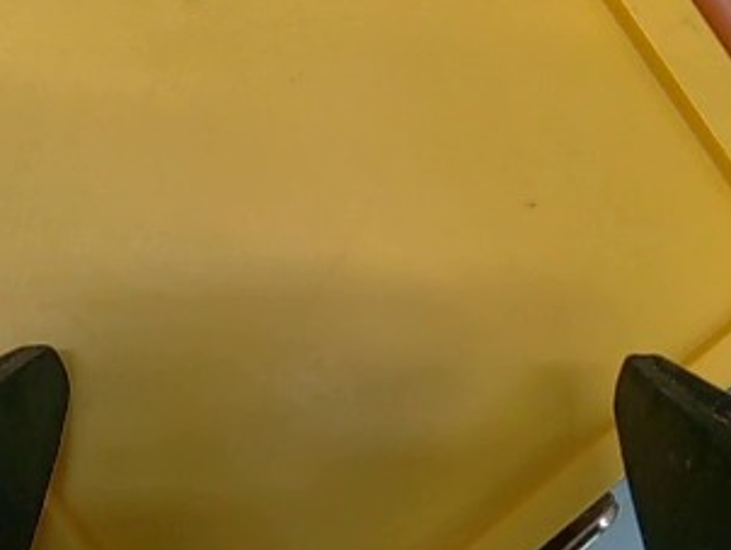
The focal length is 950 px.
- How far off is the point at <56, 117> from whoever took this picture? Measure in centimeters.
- Approx. 15.9 centimeters
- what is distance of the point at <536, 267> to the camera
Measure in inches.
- Approx. 6.8 inches
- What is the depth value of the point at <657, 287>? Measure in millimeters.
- Approx. 176 millimeters
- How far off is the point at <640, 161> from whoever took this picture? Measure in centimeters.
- Approx. 17.9 centimeters
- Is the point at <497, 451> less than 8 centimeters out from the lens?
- No
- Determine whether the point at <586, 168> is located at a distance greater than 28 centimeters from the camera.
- No
